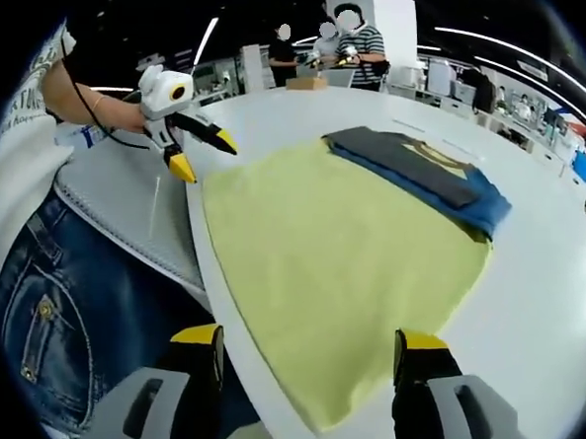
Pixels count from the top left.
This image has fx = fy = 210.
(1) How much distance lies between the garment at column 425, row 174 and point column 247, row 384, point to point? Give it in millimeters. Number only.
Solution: 331
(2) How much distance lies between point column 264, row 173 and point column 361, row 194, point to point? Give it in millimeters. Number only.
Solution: 149
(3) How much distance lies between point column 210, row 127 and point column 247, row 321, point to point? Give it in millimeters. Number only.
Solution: 280
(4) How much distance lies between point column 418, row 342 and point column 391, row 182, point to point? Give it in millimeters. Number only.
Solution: 233
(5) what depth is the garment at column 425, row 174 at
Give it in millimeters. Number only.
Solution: 263
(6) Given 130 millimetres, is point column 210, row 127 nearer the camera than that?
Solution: No.
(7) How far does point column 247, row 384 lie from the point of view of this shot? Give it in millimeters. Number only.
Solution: 104
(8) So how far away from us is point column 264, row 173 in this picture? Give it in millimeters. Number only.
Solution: 311
